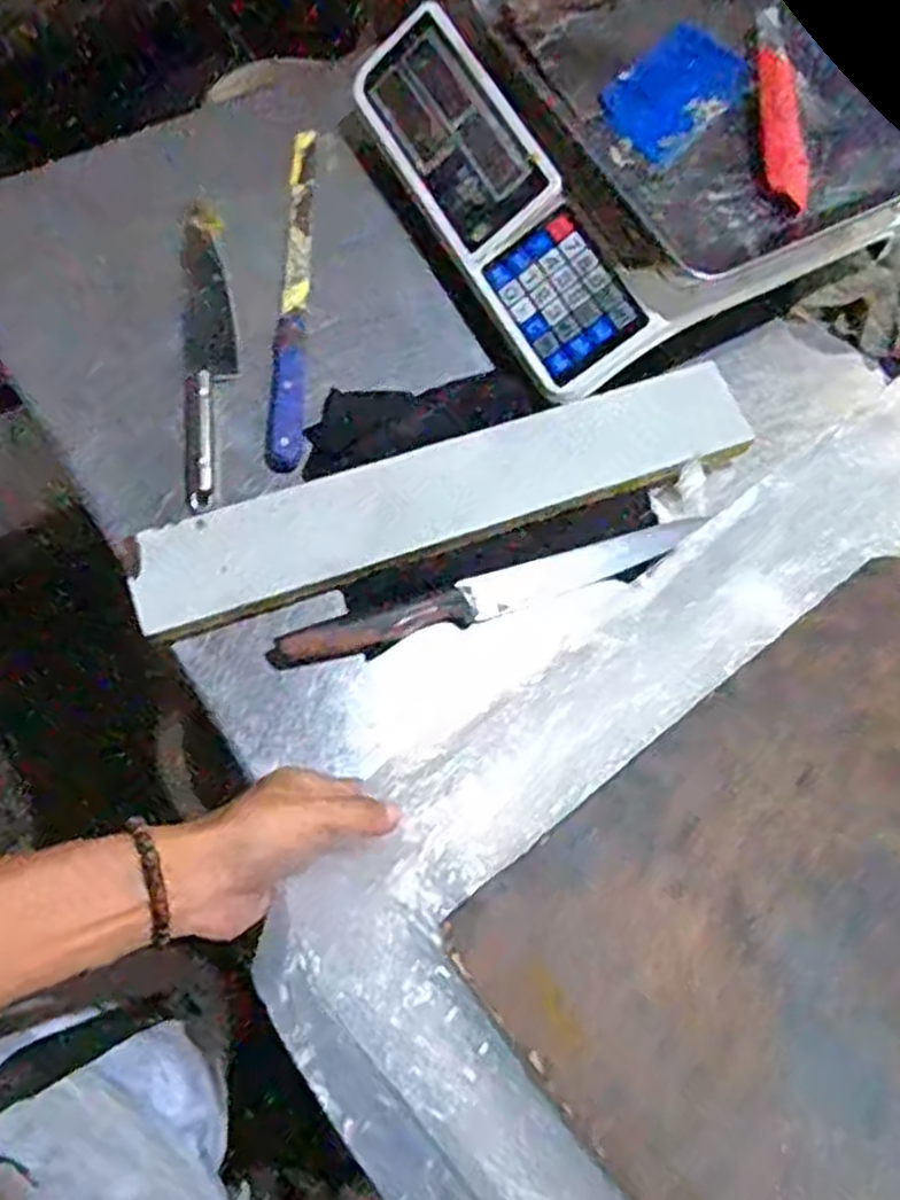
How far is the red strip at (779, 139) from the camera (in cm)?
63.3
